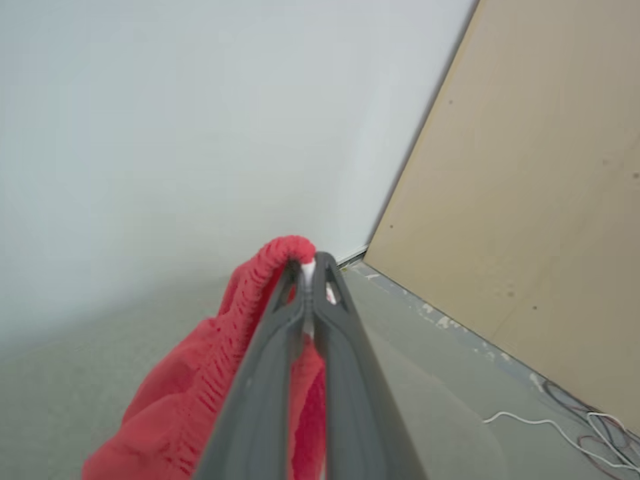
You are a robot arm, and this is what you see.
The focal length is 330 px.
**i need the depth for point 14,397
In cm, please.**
28.1 cm.

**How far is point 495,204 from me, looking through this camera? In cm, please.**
105.3 cm.

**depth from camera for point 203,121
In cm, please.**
54.3 cm.

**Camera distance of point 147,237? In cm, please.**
55.1 cm.

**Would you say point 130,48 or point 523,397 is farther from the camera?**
Point 523,397.

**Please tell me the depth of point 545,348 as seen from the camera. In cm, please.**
106.7 cm.

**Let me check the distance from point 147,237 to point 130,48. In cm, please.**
28.5 cm.

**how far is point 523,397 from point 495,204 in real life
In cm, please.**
61.1 cm.

